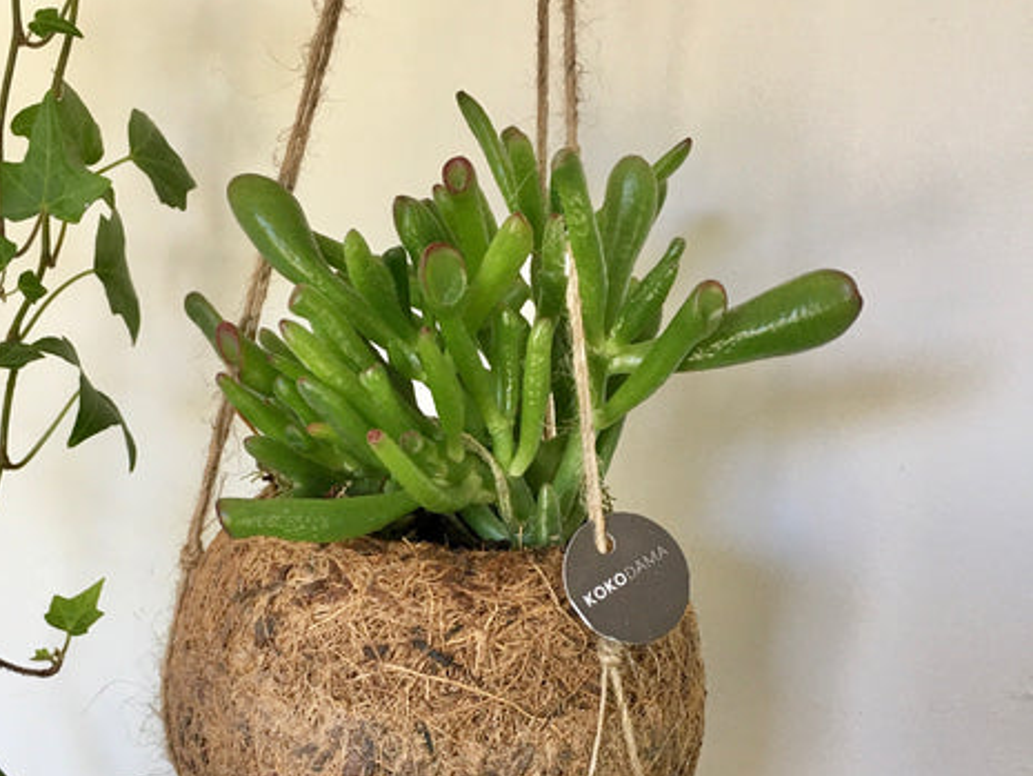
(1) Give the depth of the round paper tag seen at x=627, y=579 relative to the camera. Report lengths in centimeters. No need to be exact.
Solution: 46 cm.
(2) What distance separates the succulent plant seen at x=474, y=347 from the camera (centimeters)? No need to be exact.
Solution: 47 cm.
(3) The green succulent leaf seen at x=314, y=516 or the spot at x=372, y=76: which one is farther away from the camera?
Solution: The spot at x=372, y=76.
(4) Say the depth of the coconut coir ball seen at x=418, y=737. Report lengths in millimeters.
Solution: 456 mm.
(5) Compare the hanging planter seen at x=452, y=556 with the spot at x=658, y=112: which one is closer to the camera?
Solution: The hanging planter seen at x=452, y=556.
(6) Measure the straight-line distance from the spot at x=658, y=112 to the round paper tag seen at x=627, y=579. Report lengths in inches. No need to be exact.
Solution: 10 in.
